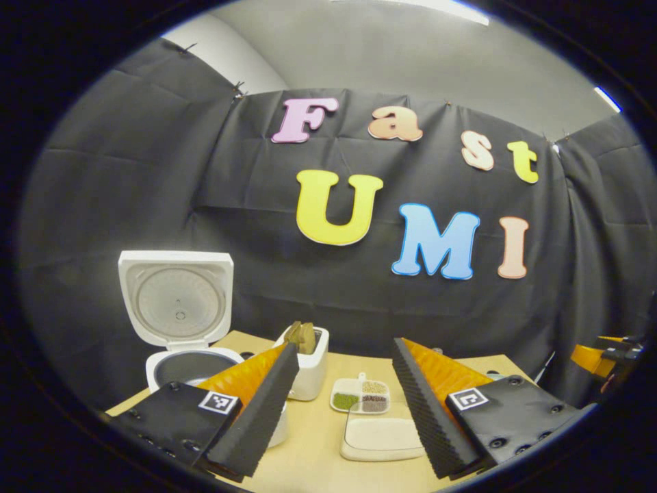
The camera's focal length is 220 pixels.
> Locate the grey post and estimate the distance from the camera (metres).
I don't see any grey post in this image.
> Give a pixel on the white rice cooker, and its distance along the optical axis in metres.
192,366, 0.385 meters
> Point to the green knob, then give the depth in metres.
I can't answer that: there isn't a green knob in the photo.
